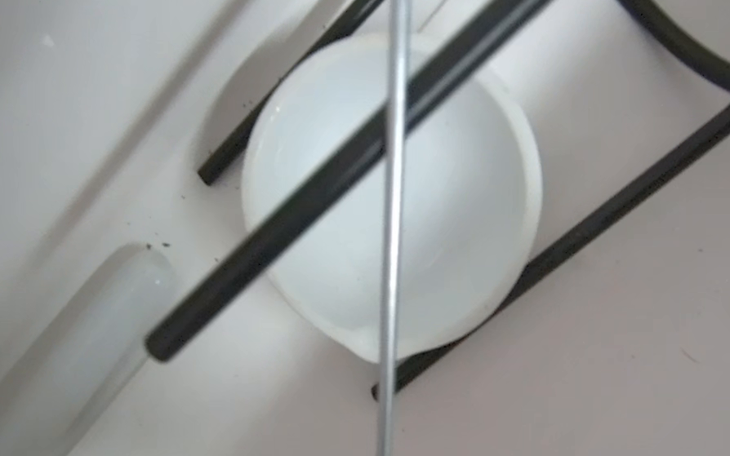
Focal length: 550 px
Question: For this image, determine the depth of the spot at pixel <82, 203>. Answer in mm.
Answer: About 145 mm

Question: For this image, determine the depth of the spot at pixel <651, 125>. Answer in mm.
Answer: About 147 mm

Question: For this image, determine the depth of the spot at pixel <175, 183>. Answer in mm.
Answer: About 146 mm

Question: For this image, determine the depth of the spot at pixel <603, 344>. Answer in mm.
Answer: About 144 mm

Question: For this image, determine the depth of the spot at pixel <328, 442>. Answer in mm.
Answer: About 142 mm

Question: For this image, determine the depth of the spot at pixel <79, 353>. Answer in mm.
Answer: About 141 mm

